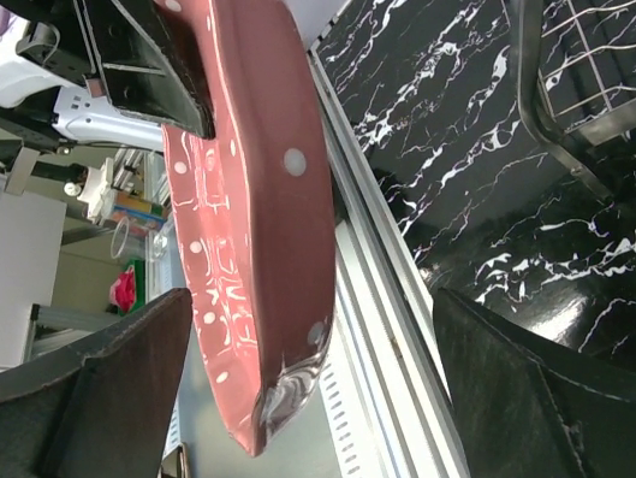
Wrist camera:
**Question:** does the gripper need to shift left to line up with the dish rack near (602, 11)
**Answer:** Nope.

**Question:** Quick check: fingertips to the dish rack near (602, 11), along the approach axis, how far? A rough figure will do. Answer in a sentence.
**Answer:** In the pointing direction, the distance still to close between the jaws and the dish rack near (602, 11) is 0.31 m.

